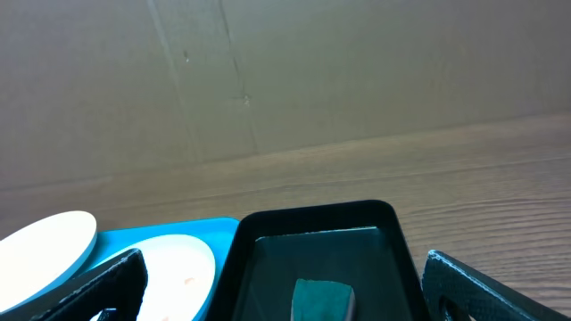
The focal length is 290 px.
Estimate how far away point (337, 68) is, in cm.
55.5
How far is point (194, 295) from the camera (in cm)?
32.0
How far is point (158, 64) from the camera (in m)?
0.594
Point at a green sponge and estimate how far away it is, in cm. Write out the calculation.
Location: (324, 298)
Edge pixels: (293, 300), (354, 300)
Apparent span = 354 - 293 = 61 px
Physical span ≈ 5.5 cm
Distance = focal length · physical span / apparent span = 290 · 5.5 / 61 = 26.1 cm
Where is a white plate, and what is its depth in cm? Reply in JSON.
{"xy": [45, 252], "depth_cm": 44.9}
